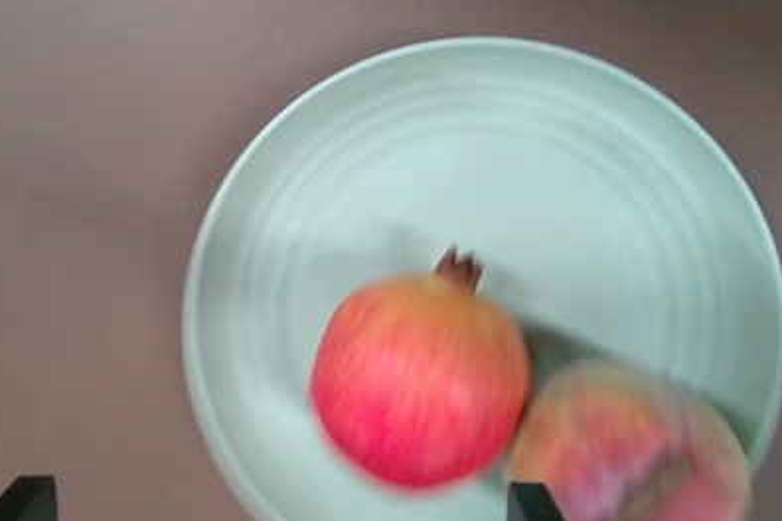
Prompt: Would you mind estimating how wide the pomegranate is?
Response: roughly 7.9cm

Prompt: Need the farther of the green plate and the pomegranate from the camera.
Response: the green plate

